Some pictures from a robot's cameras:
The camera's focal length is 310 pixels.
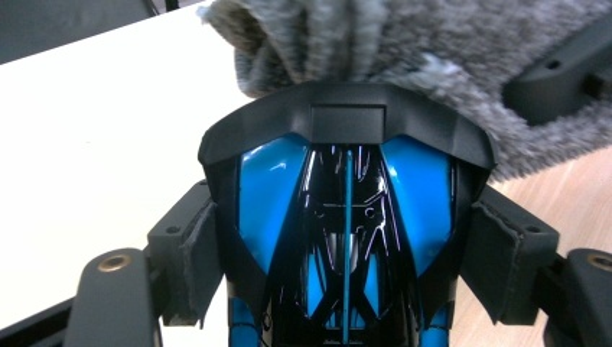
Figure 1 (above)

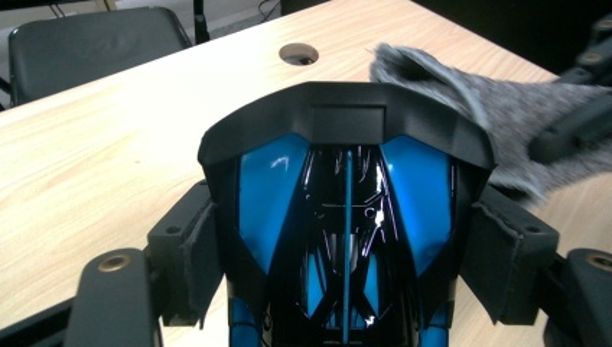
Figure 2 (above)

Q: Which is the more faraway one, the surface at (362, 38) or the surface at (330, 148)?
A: the surface at (362, 38)
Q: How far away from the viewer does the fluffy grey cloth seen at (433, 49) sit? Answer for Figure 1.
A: 7.5 centimetres
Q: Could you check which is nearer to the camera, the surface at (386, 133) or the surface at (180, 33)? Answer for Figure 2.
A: the surface at (386, 133)
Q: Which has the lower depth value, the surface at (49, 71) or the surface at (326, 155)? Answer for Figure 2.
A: the surface at (326, 155)
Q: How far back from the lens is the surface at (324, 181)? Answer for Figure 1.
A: 7.3 centimetres
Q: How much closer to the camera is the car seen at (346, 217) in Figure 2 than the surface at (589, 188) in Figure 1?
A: 19.8 centimetres
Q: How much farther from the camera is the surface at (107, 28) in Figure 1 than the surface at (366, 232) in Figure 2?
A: 63.7 centimetres
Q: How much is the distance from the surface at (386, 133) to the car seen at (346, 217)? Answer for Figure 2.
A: 2.1 centimetres
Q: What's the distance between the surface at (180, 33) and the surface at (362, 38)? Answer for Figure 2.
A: 60.7 centimetres
